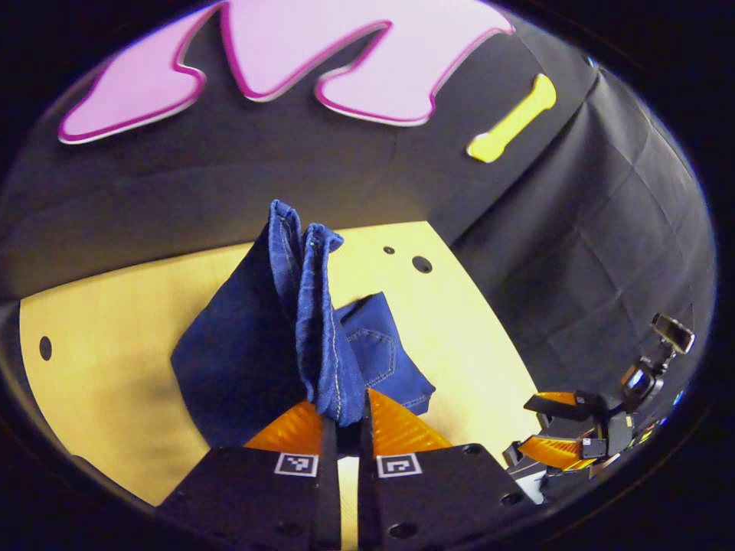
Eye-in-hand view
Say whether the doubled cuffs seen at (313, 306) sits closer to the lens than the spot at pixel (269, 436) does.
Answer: no
